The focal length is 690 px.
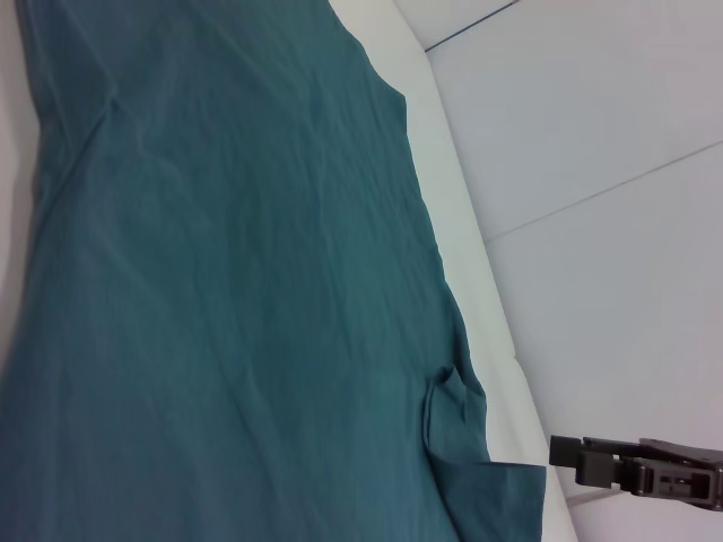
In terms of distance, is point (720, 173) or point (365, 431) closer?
point (365, 431)

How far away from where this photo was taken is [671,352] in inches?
32.82

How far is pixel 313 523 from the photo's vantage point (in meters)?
0.33

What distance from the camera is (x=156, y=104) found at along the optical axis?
349 mm

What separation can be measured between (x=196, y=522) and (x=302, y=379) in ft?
0.40

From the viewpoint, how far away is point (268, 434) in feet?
1.06

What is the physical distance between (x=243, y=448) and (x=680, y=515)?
0.65m

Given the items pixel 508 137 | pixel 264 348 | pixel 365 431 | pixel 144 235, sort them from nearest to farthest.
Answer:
1. pixel 144 235
2. pixel 264 348
3. pixel 365 431
4. pixel 508 137

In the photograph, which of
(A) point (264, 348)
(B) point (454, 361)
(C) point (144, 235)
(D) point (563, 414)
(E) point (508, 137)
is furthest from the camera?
(E) point (508, 137)

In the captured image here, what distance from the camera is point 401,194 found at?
70.3 cm

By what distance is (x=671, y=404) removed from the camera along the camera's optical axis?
2.670ft

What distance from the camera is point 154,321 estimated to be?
0.922 feet

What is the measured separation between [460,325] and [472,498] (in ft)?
0.69

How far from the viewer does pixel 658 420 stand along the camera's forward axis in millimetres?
816

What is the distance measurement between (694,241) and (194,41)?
2.267 feet

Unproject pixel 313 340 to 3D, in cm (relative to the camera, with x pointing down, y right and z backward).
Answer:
(3.8, -2.4, -40.2)

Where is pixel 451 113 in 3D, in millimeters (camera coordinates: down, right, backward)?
(-265, 158, -1125)

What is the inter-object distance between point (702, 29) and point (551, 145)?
0.25 metres

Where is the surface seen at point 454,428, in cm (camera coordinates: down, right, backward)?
(12.2, 8.0, -55.1)

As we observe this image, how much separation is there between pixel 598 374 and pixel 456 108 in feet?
1.60

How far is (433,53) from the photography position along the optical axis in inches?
46.38

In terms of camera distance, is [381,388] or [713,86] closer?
[381,388]
